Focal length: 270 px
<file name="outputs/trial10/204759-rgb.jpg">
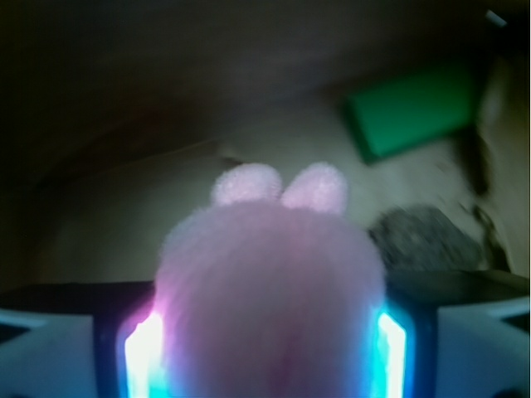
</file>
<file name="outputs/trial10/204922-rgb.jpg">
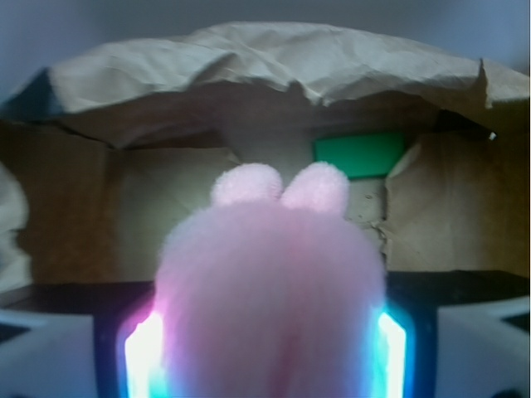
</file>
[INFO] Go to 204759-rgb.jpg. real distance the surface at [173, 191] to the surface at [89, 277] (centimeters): 6
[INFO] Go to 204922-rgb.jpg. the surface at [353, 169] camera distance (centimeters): 21
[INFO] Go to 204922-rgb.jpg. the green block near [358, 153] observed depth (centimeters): 22
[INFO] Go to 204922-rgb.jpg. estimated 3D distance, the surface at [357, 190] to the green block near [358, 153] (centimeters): 3
